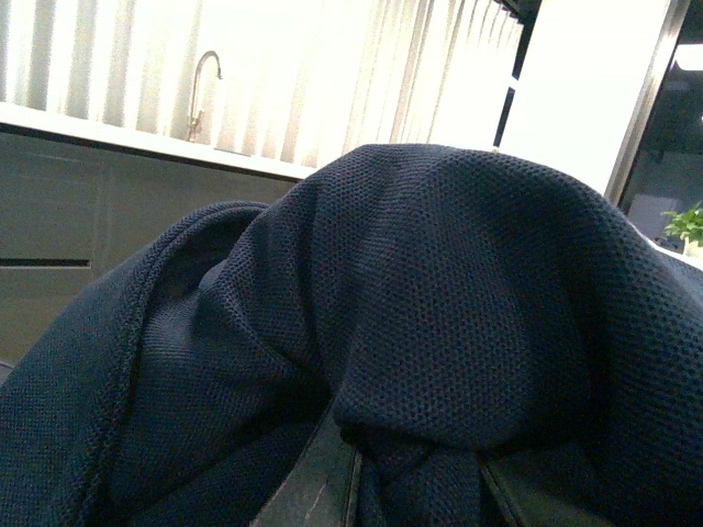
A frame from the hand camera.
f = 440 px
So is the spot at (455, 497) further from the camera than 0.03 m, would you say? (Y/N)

Y

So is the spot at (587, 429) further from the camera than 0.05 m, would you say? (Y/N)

Y

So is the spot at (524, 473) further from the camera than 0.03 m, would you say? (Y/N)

Y

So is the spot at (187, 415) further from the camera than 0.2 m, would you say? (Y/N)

N

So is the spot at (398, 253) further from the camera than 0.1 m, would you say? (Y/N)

N

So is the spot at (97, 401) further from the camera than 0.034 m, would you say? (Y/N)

Y

